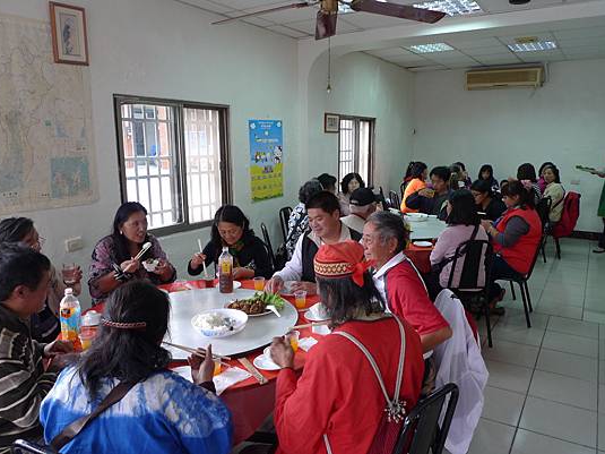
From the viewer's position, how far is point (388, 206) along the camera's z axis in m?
5.83

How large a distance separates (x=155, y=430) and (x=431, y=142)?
27.2ft

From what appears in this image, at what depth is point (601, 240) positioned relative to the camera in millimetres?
6901

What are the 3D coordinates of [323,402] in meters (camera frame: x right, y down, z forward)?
(0.06, 0.49, 1.28)

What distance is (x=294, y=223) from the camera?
4020 millimetres

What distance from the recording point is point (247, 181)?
4768 mm

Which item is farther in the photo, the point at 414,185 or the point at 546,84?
the point at 546,84

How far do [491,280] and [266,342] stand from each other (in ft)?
8.78

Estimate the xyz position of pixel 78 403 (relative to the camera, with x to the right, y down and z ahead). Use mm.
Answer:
(-573, 452, 1168)

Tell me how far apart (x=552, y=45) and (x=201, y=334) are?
632 centimetres

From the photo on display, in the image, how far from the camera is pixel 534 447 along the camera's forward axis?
2.41m

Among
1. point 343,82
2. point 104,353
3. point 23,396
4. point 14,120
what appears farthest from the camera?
point 343,82

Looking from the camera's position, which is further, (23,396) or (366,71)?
(366,71)

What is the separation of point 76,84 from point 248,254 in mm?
1631

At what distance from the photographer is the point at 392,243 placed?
199cm

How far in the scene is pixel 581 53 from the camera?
6.67m

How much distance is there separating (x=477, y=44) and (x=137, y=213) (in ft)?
16.9

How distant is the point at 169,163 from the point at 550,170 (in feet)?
17.6

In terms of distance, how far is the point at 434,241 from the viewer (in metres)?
4.02

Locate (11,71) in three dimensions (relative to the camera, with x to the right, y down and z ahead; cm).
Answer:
(-174, -93, 273)

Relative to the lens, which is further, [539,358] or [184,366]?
[539,358]

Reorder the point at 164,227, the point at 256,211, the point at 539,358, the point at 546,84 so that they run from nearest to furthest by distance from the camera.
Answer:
the point at 539,358 < the point at 164,227 < the point at 256,211 < the point at 546,84

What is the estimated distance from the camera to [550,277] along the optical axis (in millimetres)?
5411
